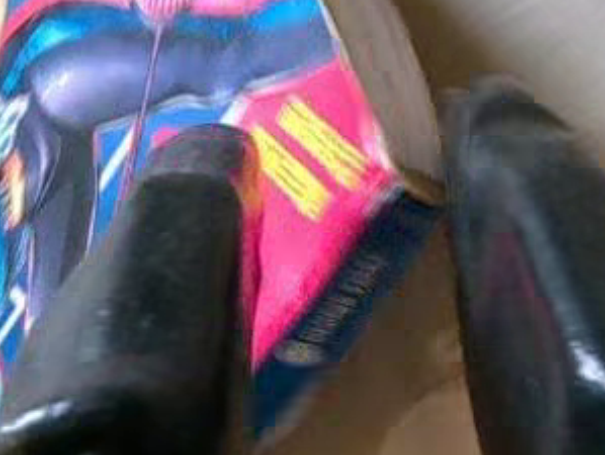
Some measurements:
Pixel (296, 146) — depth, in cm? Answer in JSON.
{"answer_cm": 13.5}
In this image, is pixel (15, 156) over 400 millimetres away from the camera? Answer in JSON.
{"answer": false}
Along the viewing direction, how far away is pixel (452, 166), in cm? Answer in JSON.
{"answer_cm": 9.9}
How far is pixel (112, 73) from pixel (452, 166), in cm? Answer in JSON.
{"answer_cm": 10.7}
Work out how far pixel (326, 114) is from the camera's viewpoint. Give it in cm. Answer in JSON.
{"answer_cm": 13.4}
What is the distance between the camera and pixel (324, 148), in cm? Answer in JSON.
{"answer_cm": 13.1}
